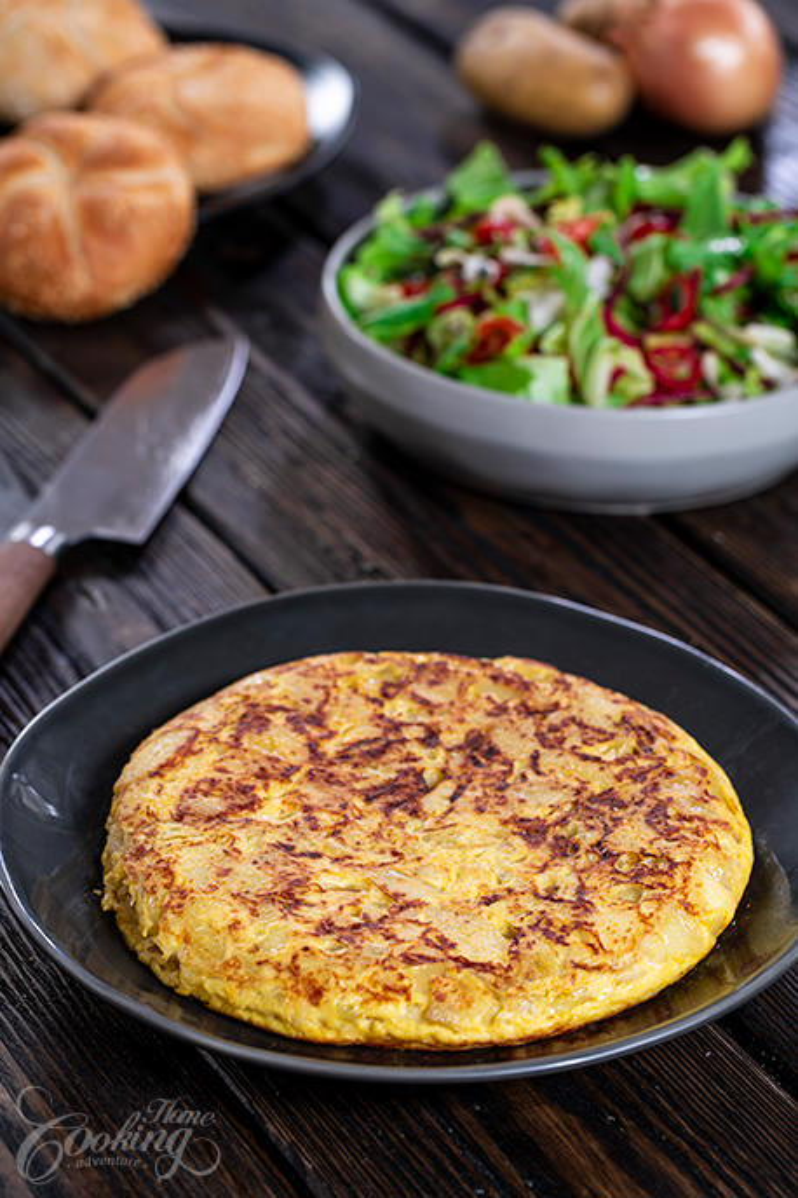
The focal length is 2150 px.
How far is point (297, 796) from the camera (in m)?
0.692
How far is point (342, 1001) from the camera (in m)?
0.643
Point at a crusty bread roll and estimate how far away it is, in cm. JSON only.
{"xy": [216, 108], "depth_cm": 102.6}
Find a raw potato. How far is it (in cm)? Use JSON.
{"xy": [544, 74], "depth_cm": 111.2}
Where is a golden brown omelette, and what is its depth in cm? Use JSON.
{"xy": [422, 851], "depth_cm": 67.7}
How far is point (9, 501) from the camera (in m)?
0.874
